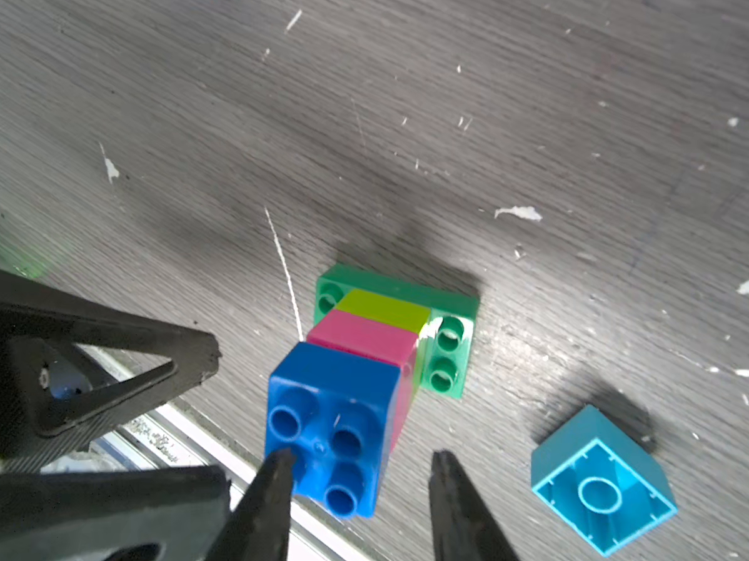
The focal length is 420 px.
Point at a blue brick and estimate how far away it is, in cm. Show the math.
Location: (332, 415)
Endpoints: (267, 416), (390, 447)
Span in the image = √((390 − 267)² + (447 − 416)²) = 127 px
True span ≈ 3.4 cm
Distance from the camera = focal length × true span / span in the image = 420 × 3.4 / 127 = 11.2 cm
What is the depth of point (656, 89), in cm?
12.9
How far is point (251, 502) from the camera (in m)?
0.08
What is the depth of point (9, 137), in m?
0.25
